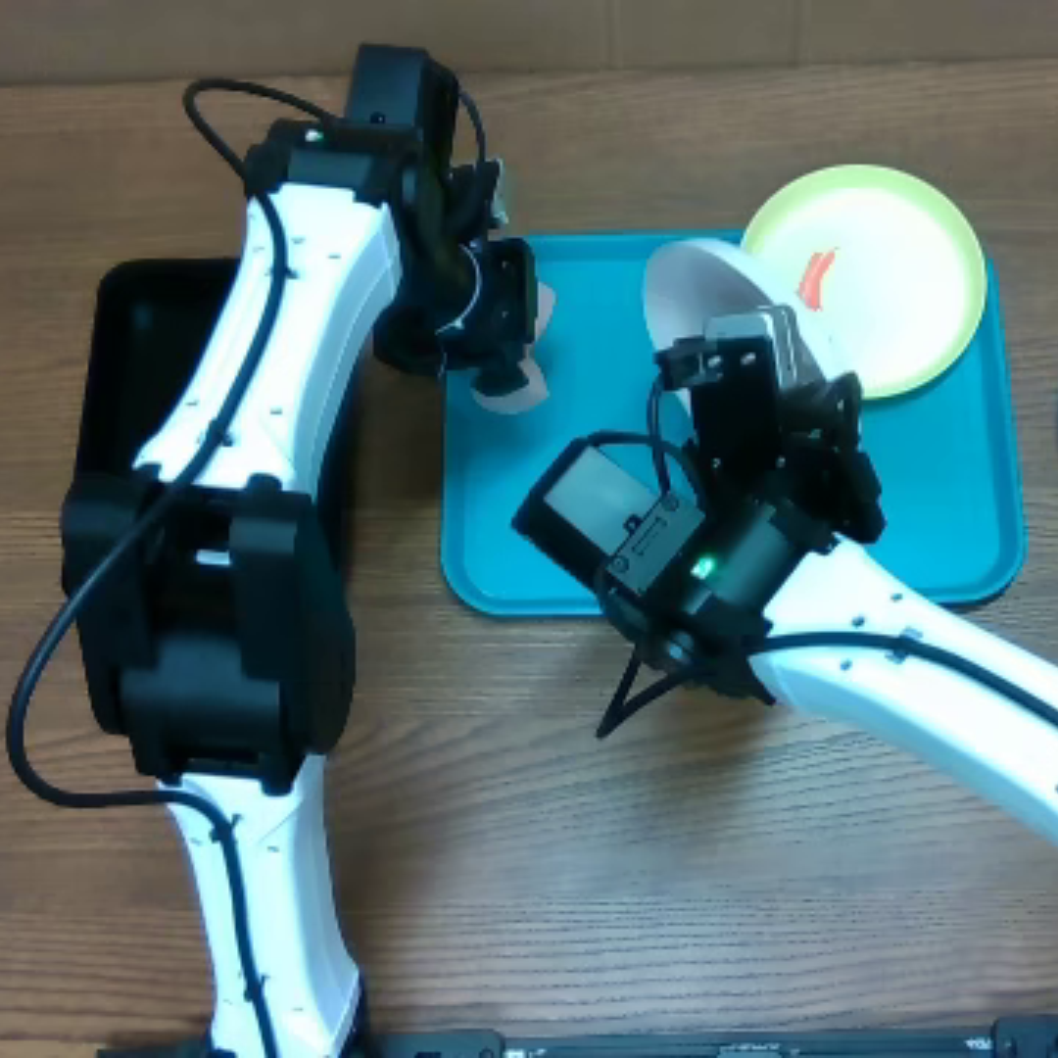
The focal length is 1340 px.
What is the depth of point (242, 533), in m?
0.498
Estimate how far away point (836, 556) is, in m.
0.537
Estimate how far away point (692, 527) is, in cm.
61.5
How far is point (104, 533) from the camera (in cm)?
50.2
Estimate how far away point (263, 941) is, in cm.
61.2
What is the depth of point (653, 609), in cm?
57.0
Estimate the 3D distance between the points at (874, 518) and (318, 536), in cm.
28.5
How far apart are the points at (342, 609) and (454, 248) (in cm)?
27.3
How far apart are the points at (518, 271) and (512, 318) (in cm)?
3.0
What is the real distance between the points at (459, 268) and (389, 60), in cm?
11.6
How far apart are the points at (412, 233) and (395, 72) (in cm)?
10.7
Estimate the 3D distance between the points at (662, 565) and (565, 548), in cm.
5.1
